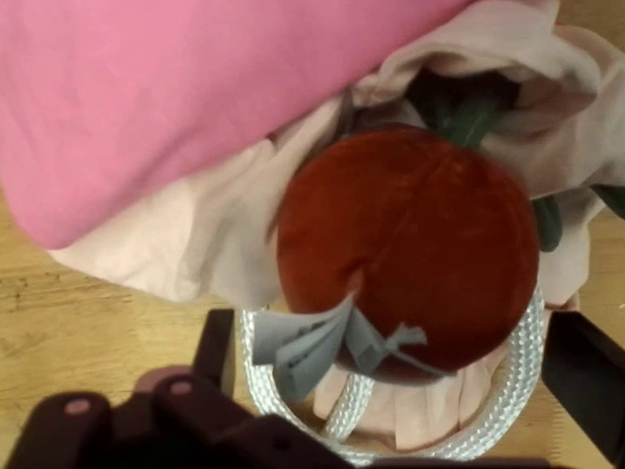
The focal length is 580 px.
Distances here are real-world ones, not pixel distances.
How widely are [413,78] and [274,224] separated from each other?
0.208ft

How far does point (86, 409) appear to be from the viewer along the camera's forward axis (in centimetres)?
10.3

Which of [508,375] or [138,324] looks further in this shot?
[138,324]

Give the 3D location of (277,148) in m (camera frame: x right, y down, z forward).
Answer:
(-0.011, -0.026, 0.180)

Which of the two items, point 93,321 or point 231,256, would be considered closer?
point 231,256

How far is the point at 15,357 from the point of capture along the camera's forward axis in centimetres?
29.6

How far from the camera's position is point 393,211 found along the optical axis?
5.74 inches

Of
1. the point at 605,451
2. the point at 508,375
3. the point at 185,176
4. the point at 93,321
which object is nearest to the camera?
the point at 605,451

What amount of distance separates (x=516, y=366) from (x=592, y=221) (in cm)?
8.5

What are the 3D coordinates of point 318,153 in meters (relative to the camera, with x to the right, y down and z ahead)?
(0.002, -0.024, 0.177)

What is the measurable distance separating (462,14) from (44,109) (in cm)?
12.8

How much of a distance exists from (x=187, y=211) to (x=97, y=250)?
0.046 m

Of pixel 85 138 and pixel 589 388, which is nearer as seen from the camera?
pixel 589 388

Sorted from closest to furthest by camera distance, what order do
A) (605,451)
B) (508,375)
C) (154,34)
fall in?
(605,451)
(154,34)
(508,375)

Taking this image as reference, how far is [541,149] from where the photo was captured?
172mm

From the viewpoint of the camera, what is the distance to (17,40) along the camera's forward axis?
18.1 cm

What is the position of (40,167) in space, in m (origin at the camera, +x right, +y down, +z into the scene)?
(-0.089, -0.022, 0.186)

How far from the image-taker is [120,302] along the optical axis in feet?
0.949

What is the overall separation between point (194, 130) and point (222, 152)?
1.1 centimetres

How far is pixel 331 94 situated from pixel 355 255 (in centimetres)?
5.0

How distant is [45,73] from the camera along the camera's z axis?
17.9 cm

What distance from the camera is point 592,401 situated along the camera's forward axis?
0.140 metres

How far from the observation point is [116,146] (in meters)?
0.178
